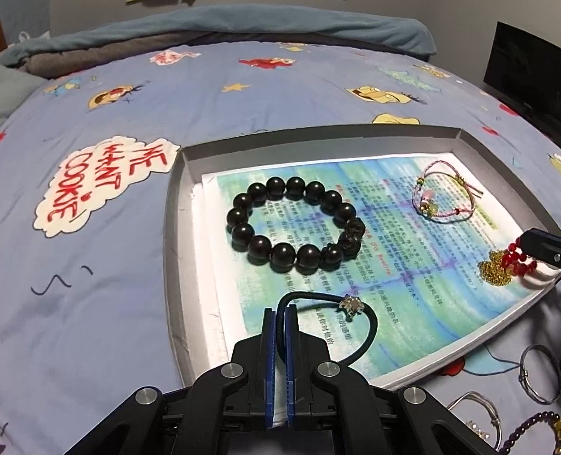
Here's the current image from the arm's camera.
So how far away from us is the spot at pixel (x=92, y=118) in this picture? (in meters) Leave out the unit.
0.34

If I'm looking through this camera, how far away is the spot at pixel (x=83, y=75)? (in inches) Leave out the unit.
22

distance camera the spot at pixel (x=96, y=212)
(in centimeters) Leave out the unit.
19

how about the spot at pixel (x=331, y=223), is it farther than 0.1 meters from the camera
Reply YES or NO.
YES.

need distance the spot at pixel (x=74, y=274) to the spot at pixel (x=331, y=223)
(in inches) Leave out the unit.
7

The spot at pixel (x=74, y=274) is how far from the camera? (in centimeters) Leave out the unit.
15

